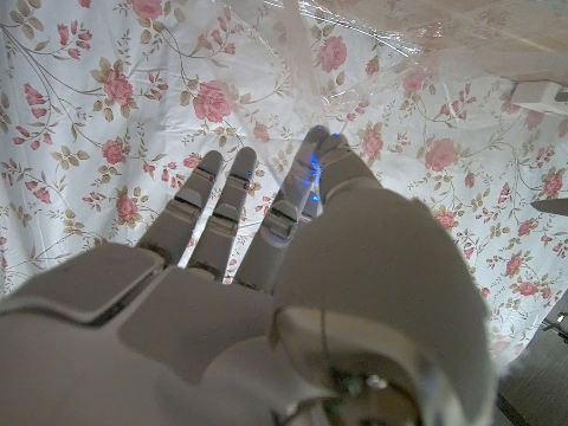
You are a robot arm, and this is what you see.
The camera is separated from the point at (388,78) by 25.0 in.
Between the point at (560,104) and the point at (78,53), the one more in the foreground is the point at (78,53).
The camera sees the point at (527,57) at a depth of 21.2 in.
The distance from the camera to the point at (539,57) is 20.7 in.
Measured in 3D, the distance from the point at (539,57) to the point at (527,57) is 0.7 in.
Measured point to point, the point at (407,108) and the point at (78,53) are 28.4 in apart.
